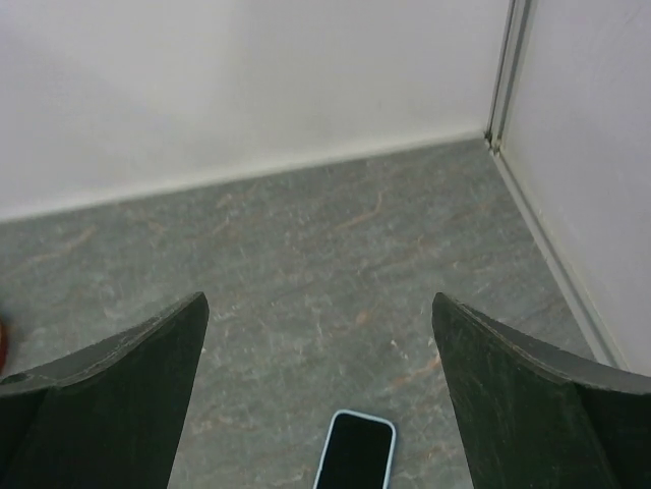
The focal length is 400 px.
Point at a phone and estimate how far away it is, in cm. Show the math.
Pixel: (360, 442)
Endpoints: (324, 447), (391, 461)
Apparent size = √((391 − 324)² + (461 − 447)²) = 68 px
True size ≈ 7.5 cm
Depth = focal length × true size ÷ apparent size = 400 × 7.5 ÷ 68 = 44.1 cm
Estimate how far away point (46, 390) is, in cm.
6.5
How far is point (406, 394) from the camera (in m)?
0.48
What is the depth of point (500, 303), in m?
0.53
